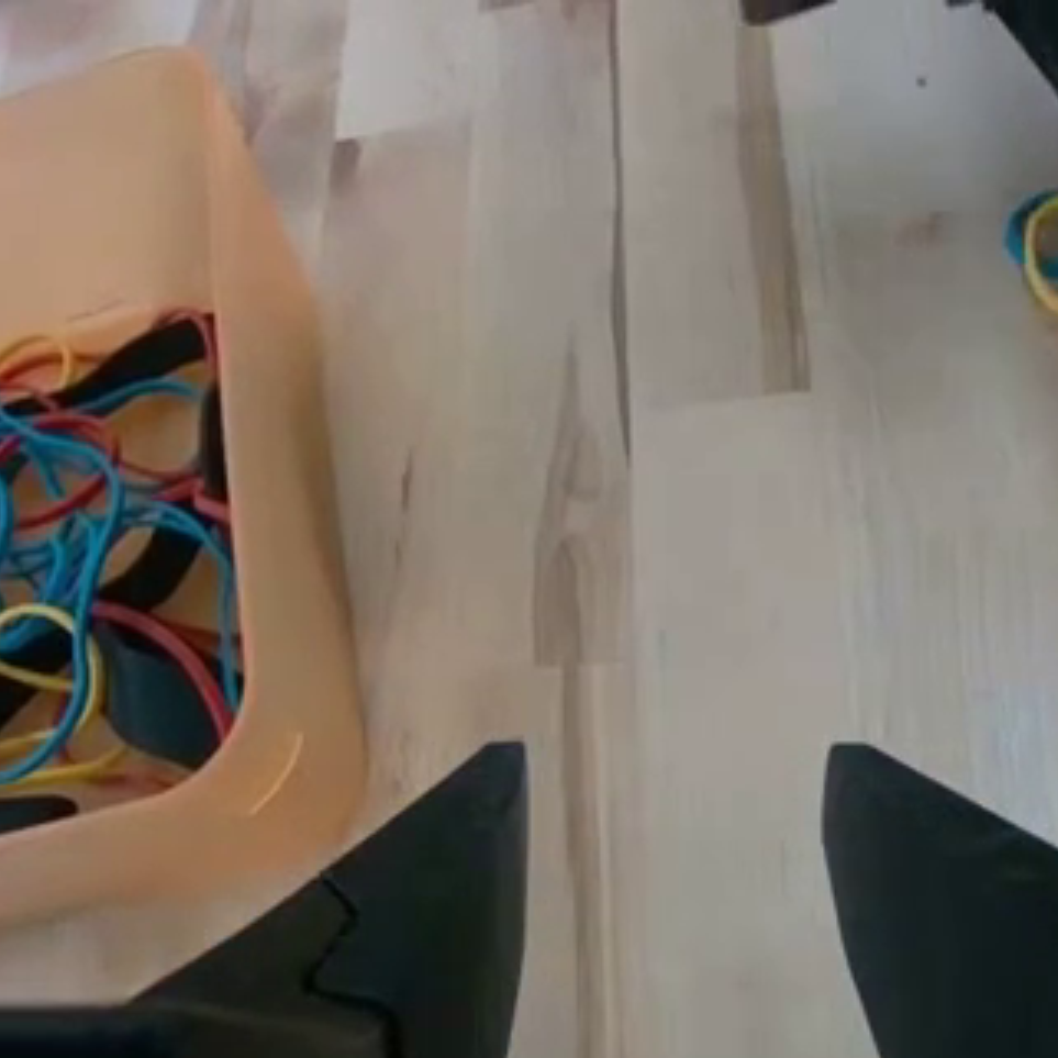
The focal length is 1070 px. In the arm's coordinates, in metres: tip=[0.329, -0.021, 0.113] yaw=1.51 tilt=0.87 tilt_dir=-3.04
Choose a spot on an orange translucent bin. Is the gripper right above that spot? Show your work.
Orange translucent bin: at (64, 215)
Where the gripper would land: (744, 971)
Offset right in the picture ≈ -0.156 m
Offset up in the picture ≈ 0.183 m
Picture right, in the arm's axes = (cos(yaw), sin(yaw)) = (cos(1.51), sin(1.51)) = (0.061, 0.998)
Picture up, in the arm's axes = (-sin(yaw), cos(yaw)) = (-0.998, 0.061)
Move = offset right × picture right + offset up × picture up = -0.156 × (0.061, 0.998) + 0.183 × (-0.998, 0.061) = (-0.192, -0.145) m
Goal = tip + move = (0.329, -0.021) + (-0.192, -0.145) = (0.137, -0.166) m
Distance to move = √((-0.192)² + (-0.145)²) = 0.241 m
Lined up (within 0.02 m)? 0.241 ≥ 0.02, so no
